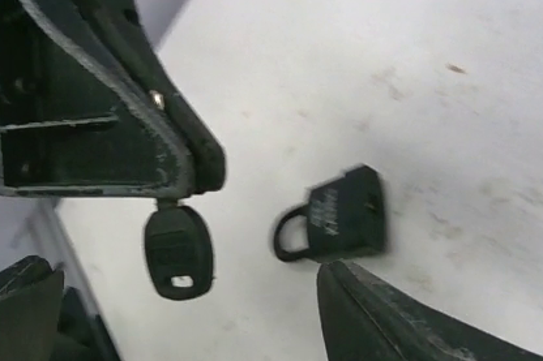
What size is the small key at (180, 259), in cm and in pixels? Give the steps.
Physical size ≈ 2.8 cm
Edge pixels: (171, 207), (187, 299)
Size in pixels = sqrt((187 - 171)^2 + (299 - 207)^2) = 93 px
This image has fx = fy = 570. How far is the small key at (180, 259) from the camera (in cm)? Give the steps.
Distance = focal length * physical size / size in pixels = 570 * 2.8 / 93 = 17.2 cm
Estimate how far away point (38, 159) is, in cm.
19.8
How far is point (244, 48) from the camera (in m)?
0.554
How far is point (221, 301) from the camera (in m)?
0.450
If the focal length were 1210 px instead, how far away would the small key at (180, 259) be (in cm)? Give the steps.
Distance = focal length * physical size / size in pixels = 1210 * 2.8 / 93 = 36.4 cm
